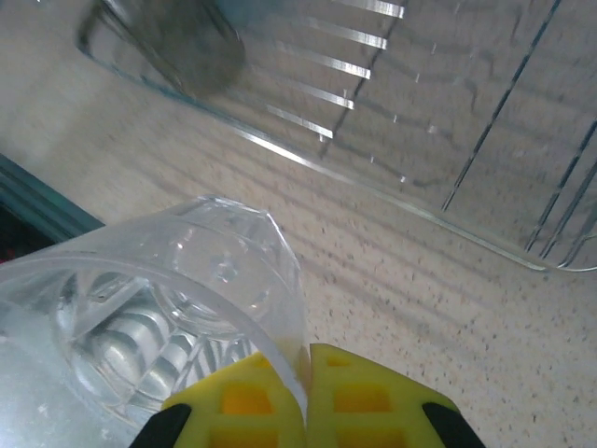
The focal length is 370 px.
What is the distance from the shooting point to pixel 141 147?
0.403m

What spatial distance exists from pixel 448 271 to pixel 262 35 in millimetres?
296

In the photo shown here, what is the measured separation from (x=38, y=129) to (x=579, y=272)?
0.590 m

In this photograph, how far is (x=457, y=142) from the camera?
304 millimetres

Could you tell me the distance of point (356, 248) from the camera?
0.316 meters

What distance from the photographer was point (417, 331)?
0.956ft

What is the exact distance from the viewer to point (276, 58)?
1.210 ft

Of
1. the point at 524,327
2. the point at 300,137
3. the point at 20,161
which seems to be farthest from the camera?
the point at 20,161

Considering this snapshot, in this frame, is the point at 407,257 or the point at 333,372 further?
the point at 407,257

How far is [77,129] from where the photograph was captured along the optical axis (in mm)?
436

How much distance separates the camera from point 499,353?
0.272 metres

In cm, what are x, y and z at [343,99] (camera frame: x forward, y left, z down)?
(34.0, -4.1, -12.0)

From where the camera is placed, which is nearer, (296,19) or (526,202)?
(526,202)

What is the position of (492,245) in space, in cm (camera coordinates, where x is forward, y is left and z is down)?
(28.5, -15.2, 1.4)

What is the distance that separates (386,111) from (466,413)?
10.03 inches

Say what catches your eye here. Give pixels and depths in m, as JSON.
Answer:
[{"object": "smoky grey cup", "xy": [177, 37], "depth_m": 0.298}]

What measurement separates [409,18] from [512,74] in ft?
0.348

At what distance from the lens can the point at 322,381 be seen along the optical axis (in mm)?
70
